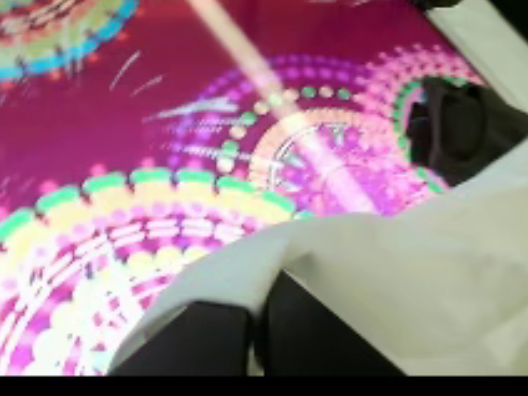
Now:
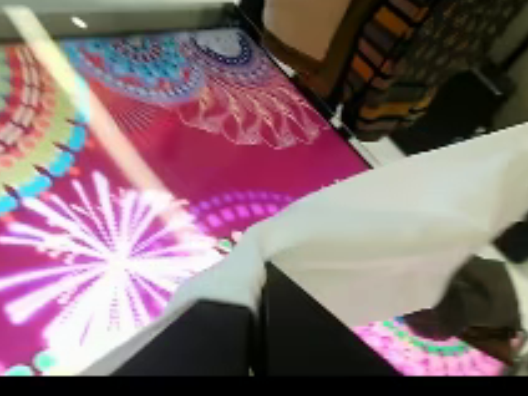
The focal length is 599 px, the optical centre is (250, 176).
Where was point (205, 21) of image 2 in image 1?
out of view
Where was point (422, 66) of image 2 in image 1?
out of view
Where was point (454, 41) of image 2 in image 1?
out of view
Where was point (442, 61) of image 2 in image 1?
out of view
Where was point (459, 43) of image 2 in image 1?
out of view
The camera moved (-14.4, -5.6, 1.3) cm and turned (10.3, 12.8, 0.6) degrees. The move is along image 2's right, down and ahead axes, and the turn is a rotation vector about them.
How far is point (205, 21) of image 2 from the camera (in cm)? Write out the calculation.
Match in image 1: out of view, so can't triangulate
Depth by eye: about 134.4 cm
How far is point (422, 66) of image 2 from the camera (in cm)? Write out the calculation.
Match in image 1: out of view, so can't triangulate
Depth by eye: about 121.6 cm
